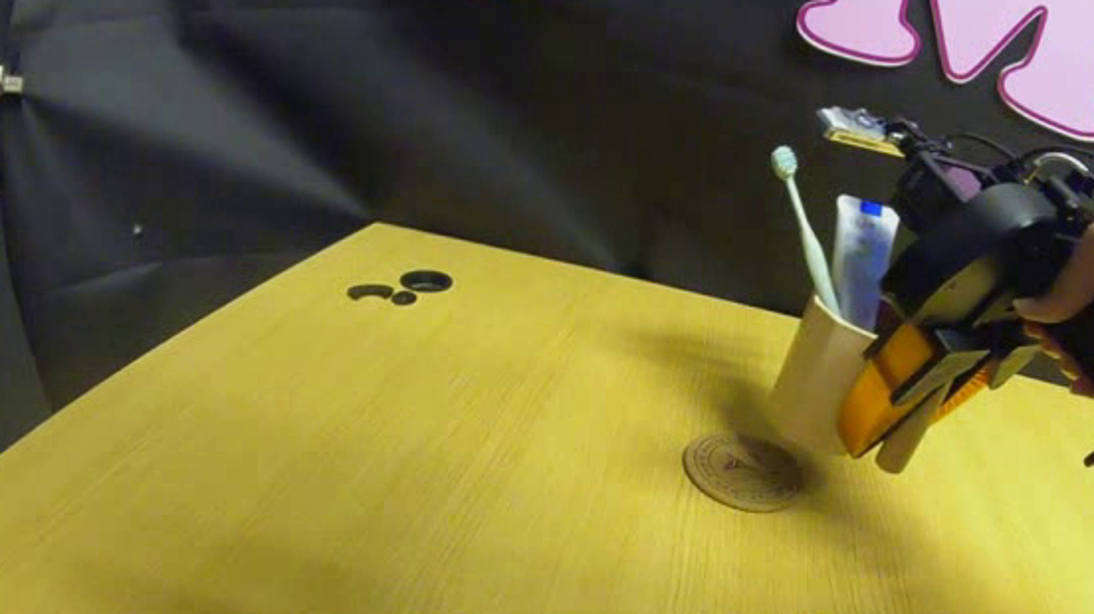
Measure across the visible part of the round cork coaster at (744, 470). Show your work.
True span: about 8.8 cm
Edge pixels: (686, 449), (799, 494)
Span in the image = sqrt((799 - 686)^2 + (494 - 449)^2) = 122 px
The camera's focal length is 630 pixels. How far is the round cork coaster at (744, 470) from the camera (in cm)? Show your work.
Distance from the camera = focal length * true span / span in the image = 630 * 8.8 / 122 = 45.4 cm
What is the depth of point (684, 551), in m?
0.356
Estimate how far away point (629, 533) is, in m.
0.362
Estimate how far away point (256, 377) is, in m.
0.409
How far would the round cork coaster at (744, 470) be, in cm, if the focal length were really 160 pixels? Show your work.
Distance from the camera = focal length * true span / span in the image = 160 * 8.8 / 122 = 11.5 cm
